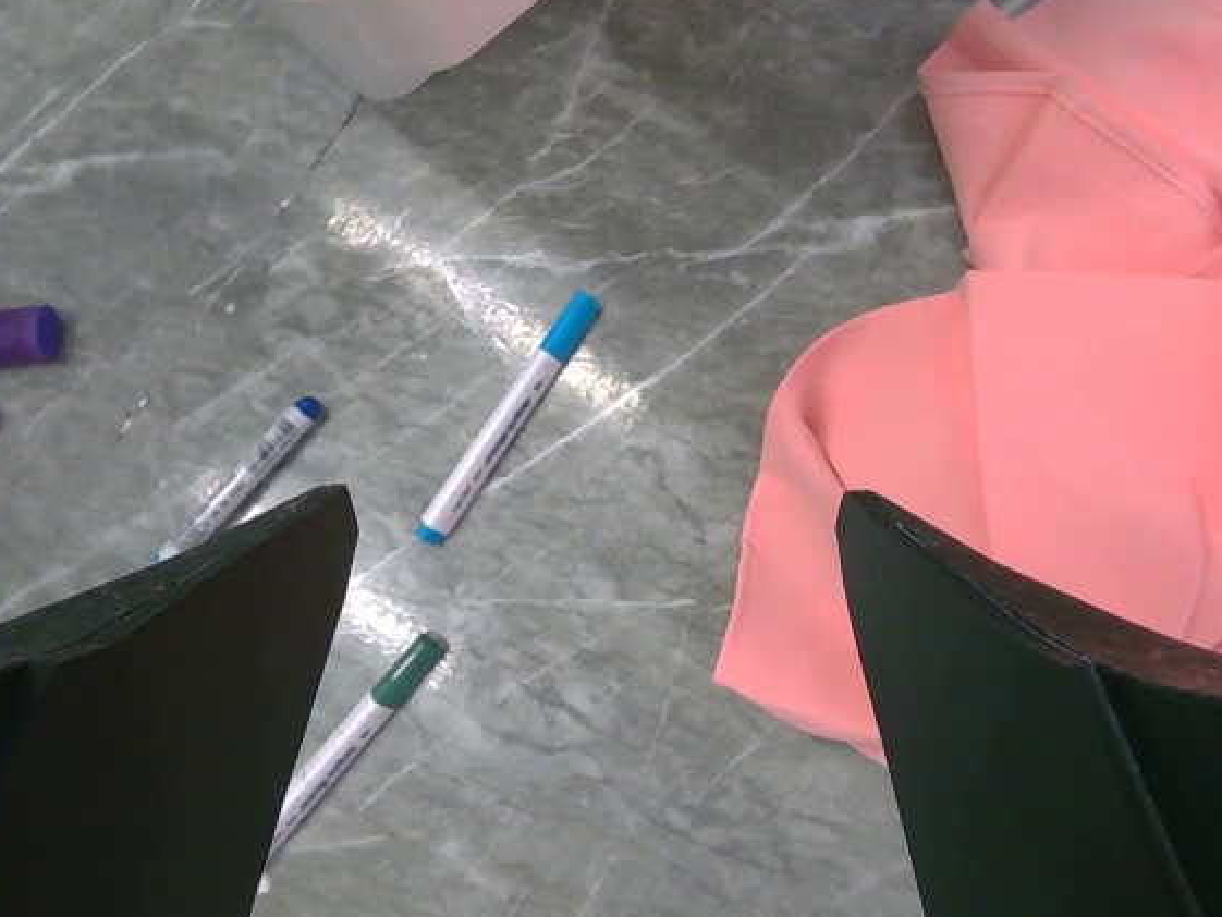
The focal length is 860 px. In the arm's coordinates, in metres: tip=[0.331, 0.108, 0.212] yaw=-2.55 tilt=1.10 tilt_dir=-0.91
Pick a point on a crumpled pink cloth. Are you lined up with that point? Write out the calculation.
Crumpled pink cloth: pixel (1083, 364)
Where the gripper would land if lowered straight down: (681, 555)
Gap right in the image ≈ 0.145 m
Gap up in the image ≈ 0.064 m
Image right, in the arm's axes = (cos(yaw), sin(yaw)) = (cos(-2.55), sin(-2.55)) = (-0.830, -0.558)
Image up, in the arm's axes = (-sin(yaw), cos(yaw)) = (0.558, -0.830)
Move = gap right · image right + gap up · image up = 0.145 · (-0.830, -0.558) + 0.064 · (0.558, -0.830) = (-0.085, -0.134) m
Target = tip + move = (0.331, 0.108) + (-0.085, -0.134) = (0.246, -0.026) m
Length of the move = √((-0.085)² + (-0.134)²) = 0.159 m
Lined up (within 0.02 m)? 0.159 ≥ 0.02, so no
